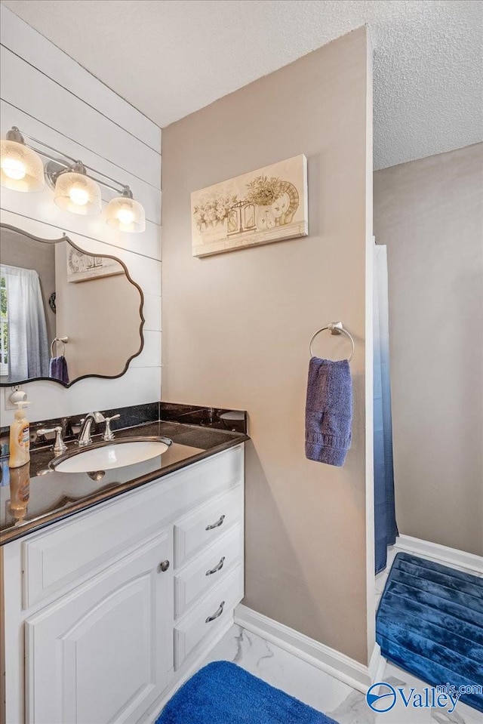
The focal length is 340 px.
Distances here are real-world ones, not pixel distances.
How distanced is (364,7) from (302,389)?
140cm

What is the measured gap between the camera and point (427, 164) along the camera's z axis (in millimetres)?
2133

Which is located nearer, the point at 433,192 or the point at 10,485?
the point at 10,485

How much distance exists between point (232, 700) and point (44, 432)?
1170 millimetres

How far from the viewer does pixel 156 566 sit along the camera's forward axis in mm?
1124

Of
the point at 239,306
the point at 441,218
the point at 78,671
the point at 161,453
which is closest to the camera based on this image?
the point at 78,671

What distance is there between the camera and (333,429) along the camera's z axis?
1.24 m

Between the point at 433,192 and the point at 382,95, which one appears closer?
the point at 382,95

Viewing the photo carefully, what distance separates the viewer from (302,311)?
1.42 m

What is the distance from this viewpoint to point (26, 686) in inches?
31.2

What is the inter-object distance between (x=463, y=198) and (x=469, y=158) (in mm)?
234

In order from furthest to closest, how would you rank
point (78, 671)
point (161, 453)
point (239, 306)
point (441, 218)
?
point (441, 218), point (239, 306), point (161, 453), point (78, 671)

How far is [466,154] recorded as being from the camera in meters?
2.02

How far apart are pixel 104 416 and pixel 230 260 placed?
0.93 metres

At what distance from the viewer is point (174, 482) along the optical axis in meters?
1.19

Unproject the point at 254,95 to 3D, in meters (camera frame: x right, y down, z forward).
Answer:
(0.06, -1.20, 1.55)

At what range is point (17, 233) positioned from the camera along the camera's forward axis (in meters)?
1.25

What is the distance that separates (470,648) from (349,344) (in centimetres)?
137

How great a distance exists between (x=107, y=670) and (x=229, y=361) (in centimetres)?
113

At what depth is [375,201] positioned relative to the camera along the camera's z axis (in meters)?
2.31

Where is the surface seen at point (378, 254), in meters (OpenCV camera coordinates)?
(0.77, -0.60, 1.94)

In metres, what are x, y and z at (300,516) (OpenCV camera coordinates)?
(0.25, 0.65, 1.44)

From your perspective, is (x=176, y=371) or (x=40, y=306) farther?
(x=176, y=371)
